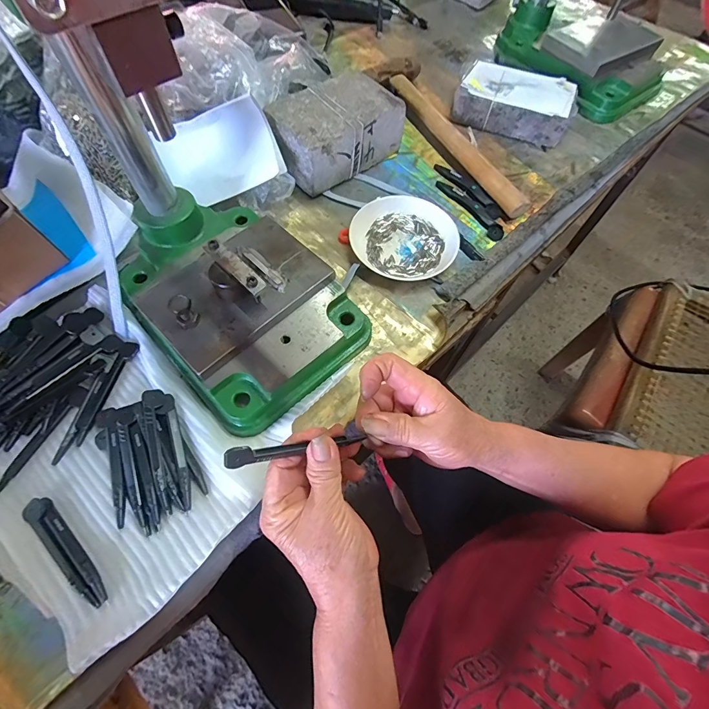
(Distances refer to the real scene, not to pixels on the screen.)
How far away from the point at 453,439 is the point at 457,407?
2.4cm

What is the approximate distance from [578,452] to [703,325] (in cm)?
42.9

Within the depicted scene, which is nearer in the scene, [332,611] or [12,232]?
[332,611]

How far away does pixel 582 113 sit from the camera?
53.4 centimetres

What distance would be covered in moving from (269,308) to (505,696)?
30.5 cm

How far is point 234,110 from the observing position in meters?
0.38

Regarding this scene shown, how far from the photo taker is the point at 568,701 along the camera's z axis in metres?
0.19

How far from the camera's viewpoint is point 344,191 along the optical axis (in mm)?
461

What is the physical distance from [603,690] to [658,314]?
53.1 centimetres

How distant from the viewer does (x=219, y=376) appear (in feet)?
0.98

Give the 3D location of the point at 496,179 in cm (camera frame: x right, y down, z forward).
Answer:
(17.1, -21.1, 44.5)

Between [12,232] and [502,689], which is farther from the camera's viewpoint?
[12,232]

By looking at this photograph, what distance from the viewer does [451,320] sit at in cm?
39.2

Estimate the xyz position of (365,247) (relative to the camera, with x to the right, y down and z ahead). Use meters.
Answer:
(0.012, -0.119, 0.411)

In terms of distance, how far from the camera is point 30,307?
13.65 inches

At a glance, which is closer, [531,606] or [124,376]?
[531,606]

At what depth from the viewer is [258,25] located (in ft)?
1.51

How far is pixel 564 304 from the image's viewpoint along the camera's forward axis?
103.3cm

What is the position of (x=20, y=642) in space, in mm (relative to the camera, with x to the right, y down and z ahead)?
(-226, 195, 251)

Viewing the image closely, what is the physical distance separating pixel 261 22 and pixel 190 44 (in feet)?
0.43

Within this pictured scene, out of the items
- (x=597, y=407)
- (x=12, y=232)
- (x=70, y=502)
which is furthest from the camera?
(x=597, y=407)

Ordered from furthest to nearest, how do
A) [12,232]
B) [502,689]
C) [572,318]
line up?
1. [572,318]
2. [12,232]
3. [502,689]

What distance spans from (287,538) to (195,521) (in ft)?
0.30
